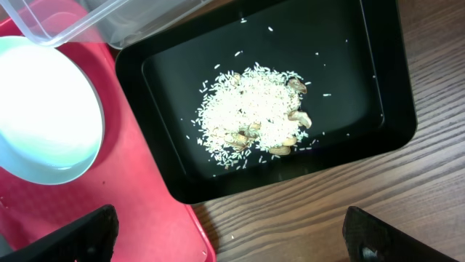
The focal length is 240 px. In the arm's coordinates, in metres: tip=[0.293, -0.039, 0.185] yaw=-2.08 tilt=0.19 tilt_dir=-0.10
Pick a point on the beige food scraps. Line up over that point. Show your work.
Beige food scraps: at (253, 116)
Where the gripper would land: (243, 120)
Error right in the image ~ 0.011 m
Error up in the image ~ 0.006 m
Image right, in the arm's axes = (cos(yaw), sin(yaw)) = (cos(-2.08), sin(-2.08)) = (-0.487, -0.873)
Image up, in the arm's axes = (-sin(yaw), cos(yaw)) = (0.873, -0.487)
Move = error right * image right + error up * image up = 0.011 * (-0.487, -0.873) + 0.006 * (0.873, -0.487) = (0.000, -0.013) m
Goal = tip + move = (0.293, -0.039) + (0.000, -0.013) = (0.293, -0.052) m
Distance to move = sqrt(0.000**2 + (-0.013)**2) = 0.013 m
Lined up to begin with (within 0.02 m)? 0.013 < 0.02, so yes
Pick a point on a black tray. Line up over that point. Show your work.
Black tray: at (363, 86)
Where the gripper would land: (243, 120)
Error right in the image ~ 0.131 m
Error up in the image ~ 0.040 m
Image right, in the arm's axes = (cos(yaw), sin(yaw)) = (cos(-2.08), sin(-2.08)) = (-0.487, -0.873)
Image up, in the arm's axes = (-sin(yaw), cos(yaw)) = (0.873, -0.487)
Move = error right * image right + error up * image up = 0.131 * (-0.487, -0.873) + 0.040 * (0.873, -0.487) = (-0.029, -0.134) m
Goal = tip + move = (0.293, -0.039) + (-0.029, -0.134) = (0.264, -0.173) m
Distance to move = sqrt((-0.029)**2 + (-0.134)**2) = 0.137 m
Lined up to begin with (within 0.02 m)? 0.137 >= 0.02, so no
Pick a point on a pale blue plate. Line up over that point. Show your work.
Pale blue plate: at (43, 116)
Where the gripper would land: (243, 120)
Error right in the image ~ -0.260 m
Error up in the image ~ 0.000 m
Image right, in the arm's axes = (cos(yaw), sin(yaw)) = (cos(-2.08), sin(-2.08)) = (-0.487, -0.873)
Image up, in the arm's axes = (-sin(yaw), cos(yaw)) = (0.873, -0.487)
Move = error right * image right + error up * image up = -0.260 * (-0.487, -0.873) + 0.000 * (0.873, -0.487) = (0.127, 0.227) m
Goal = tip + move = (0.293, -0.039) + (0.127, 0.227) = (0.420, 0.188) m
Distance to move = sqrt(0.127**2 + 0.227**2) = 0.260 m
Lined up to begin with (within 0.02 m)? 0.260 >= 0.02, so no
